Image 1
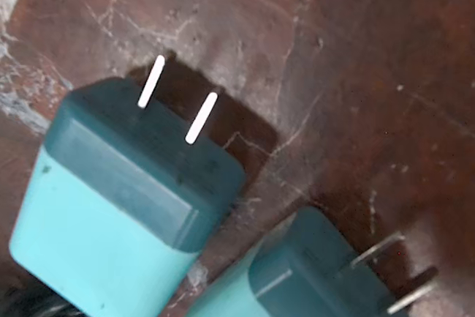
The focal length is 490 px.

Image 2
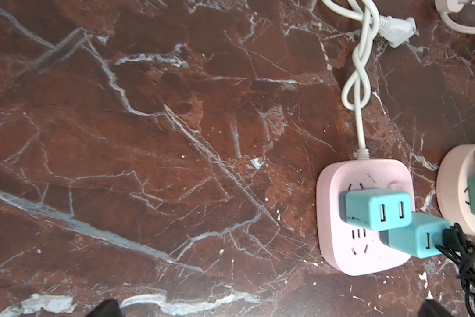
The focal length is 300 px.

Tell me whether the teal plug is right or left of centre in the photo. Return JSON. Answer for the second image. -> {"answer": "right"}
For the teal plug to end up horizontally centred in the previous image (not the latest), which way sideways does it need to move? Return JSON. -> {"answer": "right"}
